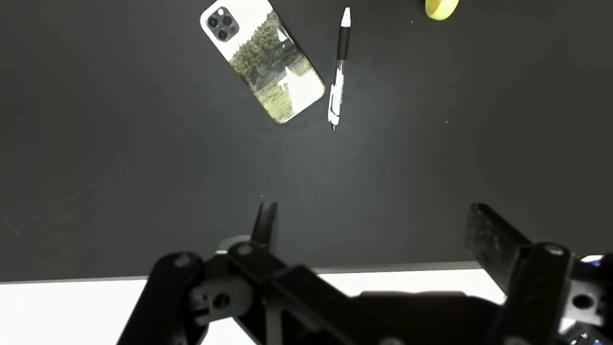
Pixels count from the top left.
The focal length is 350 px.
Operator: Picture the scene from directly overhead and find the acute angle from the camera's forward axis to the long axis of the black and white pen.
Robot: about 6°
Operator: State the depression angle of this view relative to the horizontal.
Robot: about 65°
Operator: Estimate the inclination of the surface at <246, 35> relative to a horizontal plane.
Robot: about 2°
